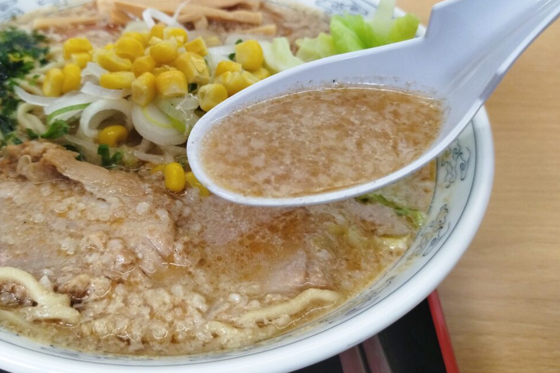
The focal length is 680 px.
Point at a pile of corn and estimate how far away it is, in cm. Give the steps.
Position in the image: (158, 75)
Edges: (46, 73), (268, 75)
Size in the image = √((268 − 46)² + (75 − 73)²) = 222 px
True size ≈ 7.9 cm
Depth = focal length × true size ÷ size in the image = 680 × 7.9 ÷ 222 = 24.2 cm
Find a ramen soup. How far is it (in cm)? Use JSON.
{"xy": [119, 181], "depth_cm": 22.1}
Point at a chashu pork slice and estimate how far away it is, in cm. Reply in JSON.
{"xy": [48, 220], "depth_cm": 21.1}
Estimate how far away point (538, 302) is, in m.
0.209
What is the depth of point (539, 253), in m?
0.223
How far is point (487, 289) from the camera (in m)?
0.213
